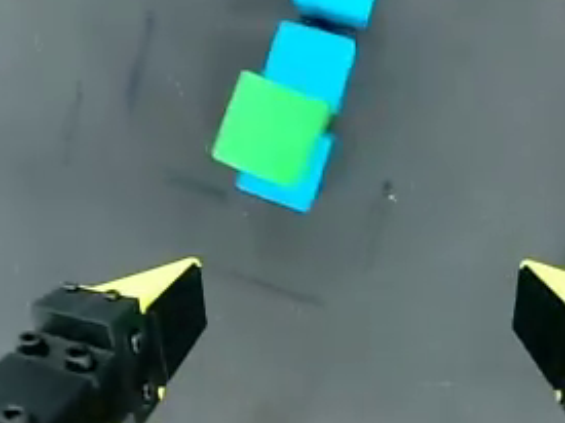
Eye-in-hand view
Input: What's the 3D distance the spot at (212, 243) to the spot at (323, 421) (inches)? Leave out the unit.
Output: 4.7
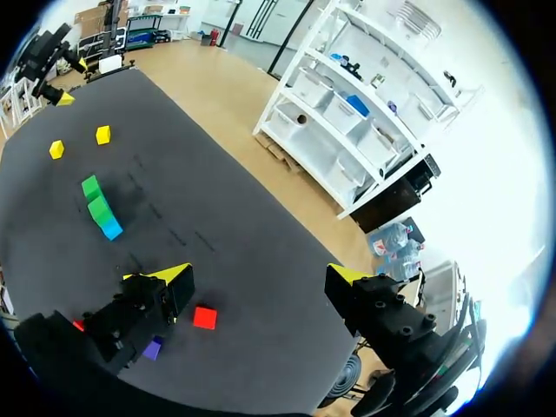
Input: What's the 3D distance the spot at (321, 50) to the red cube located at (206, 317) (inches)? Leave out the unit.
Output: 71.9
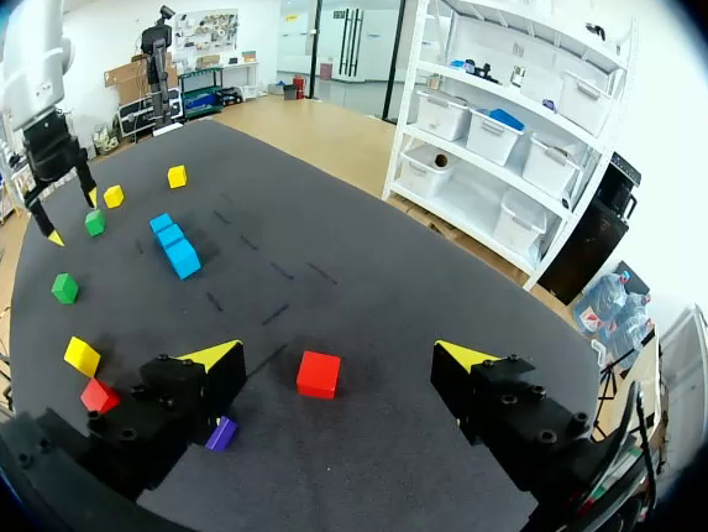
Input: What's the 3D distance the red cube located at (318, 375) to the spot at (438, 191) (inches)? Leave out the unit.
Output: 61.1
